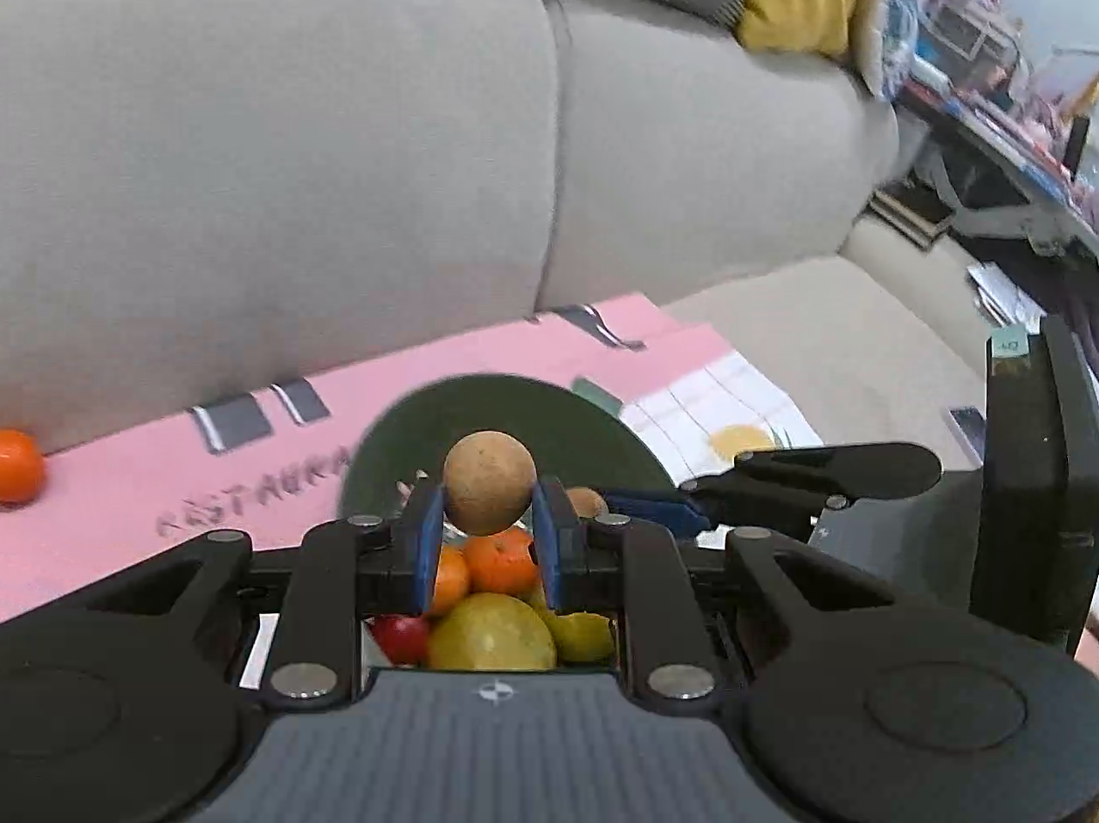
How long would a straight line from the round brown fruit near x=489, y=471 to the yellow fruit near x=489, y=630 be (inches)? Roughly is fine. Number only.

6

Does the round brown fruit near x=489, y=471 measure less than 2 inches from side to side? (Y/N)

Y

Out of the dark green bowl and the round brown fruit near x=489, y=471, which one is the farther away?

dark green bowl

